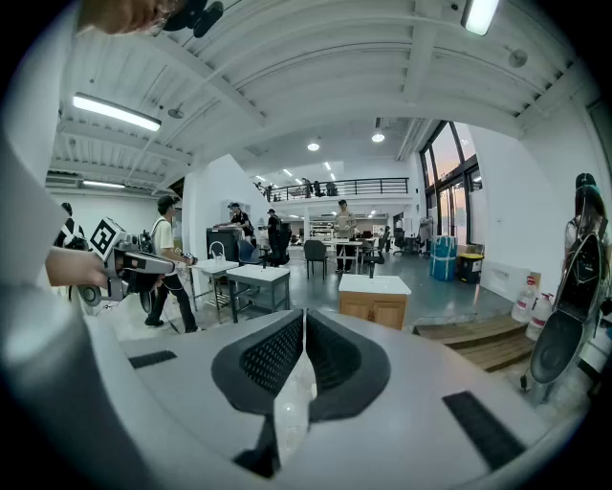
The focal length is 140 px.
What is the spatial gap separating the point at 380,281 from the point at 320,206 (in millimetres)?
5981

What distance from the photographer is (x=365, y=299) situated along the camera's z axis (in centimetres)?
111.2

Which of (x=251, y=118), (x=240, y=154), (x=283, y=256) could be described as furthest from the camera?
(x=240, y=154)

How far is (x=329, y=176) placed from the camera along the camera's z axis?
714.6cm

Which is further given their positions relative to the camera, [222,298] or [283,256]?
[283,256]

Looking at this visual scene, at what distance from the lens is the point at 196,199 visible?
215.7cm

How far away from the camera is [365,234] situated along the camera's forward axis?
218.11 inches

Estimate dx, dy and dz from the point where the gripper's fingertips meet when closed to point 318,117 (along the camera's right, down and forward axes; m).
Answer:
(0.144, -1.542, 1.309)

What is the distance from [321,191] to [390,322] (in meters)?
7.024

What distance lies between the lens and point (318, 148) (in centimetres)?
617.5

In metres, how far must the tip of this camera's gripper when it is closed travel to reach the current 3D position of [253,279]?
1.525

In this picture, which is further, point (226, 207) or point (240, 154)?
point (240, 154)

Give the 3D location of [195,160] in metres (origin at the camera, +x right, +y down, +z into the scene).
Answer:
(-2.121, -1.546, 2.128)

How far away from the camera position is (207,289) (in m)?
2.361

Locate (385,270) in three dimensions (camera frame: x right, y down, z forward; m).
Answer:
(1.924, 0.702, 3.269)

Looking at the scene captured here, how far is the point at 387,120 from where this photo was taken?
3.985 metres

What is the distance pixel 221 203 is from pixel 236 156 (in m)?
4.492

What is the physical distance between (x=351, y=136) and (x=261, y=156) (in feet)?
14.970

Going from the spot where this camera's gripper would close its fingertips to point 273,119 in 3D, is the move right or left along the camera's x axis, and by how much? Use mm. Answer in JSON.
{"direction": "left", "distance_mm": 436}

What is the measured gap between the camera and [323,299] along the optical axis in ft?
6.497

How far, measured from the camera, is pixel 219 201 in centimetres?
353.5

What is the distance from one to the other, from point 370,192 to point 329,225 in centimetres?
250.3

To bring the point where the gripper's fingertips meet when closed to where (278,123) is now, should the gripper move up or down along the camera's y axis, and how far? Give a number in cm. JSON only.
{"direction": "up", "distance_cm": 156.9}

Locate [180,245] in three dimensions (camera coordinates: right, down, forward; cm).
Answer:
(-299.3, 8.8, 276.7)

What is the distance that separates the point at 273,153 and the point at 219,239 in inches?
242.51

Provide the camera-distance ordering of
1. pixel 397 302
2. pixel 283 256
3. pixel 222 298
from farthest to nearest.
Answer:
pixel 283 256
pixel 222 298
pixel 397 302

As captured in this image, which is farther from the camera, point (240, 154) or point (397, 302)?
point (240, 154)
